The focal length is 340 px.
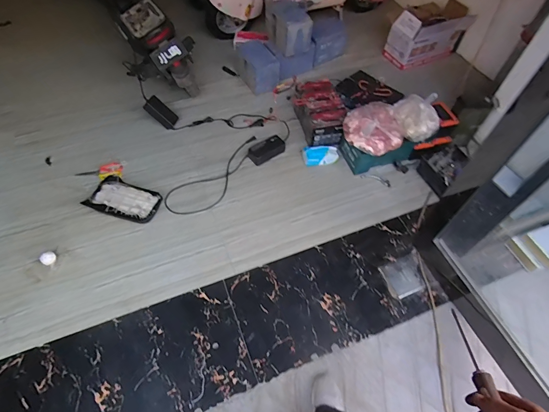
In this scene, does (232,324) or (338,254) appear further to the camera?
(338,254)

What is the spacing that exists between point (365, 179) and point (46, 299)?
54.30 inches

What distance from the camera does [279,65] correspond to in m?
1.867

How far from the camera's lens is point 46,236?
131.7cm

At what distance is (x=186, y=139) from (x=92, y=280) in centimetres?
82.4

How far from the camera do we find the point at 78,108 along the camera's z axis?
5.797ft

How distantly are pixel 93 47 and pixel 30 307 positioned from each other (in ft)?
4.882

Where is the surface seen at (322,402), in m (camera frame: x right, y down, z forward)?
(0.150, 0.612, 1.057)

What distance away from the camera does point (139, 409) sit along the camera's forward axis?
40.30 inches

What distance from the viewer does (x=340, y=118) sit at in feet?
5.158

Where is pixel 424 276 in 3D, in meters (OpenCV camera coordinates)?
(0.584, 0.276, 1.323)

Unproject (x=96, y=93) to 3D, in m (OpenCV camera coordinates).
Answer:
(-0.952, -0.603, 1.818)

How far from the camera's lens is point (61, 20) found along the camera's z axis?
1.940 m

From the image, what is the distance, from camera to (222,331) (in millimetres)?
1166

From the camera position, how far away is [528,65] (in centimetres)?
141.7

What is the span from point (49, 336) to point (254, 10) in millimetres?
1942

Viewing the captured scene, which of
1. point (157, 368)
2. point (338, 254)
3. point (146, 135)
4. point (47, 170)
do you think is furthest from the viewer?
point (146, 135)

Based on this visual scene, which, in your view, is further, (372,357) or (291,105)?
(291,105)

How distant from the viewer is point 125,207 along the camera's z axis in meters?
1.392

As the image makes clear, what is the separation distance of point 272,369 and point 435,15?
2.437m

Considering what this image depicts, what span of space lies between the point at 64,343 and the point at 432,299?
50.87 inches

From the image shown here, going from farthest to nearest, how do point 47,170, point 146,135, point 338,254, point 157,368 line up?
point 146,135 > point 47,170 > point 338,254 > point 157,368
